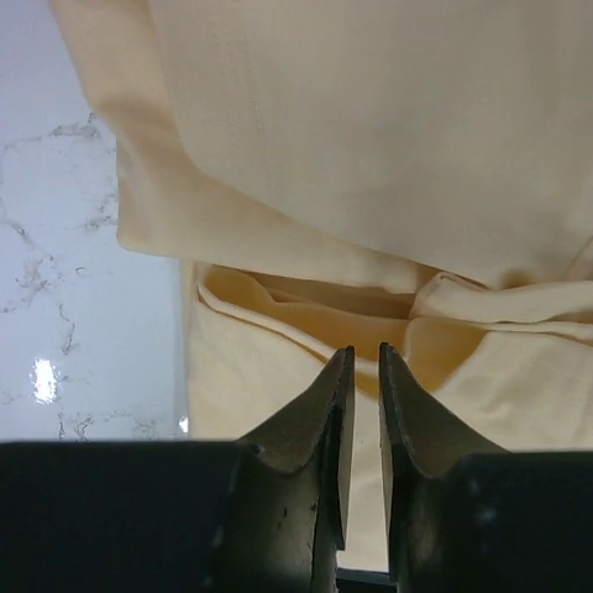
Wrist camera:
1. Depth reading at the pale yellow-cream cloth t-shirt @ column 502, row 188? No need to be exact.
The pale yellow-cream cloth t-shirt sits about 0.15 m away.
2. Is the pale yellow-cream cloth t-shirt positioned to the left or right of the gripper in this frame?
right
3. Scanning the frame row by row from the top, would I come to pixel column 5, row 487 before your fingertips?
No.
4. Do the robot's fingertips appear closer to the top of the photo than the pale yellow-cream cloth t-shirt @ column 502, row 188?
No.
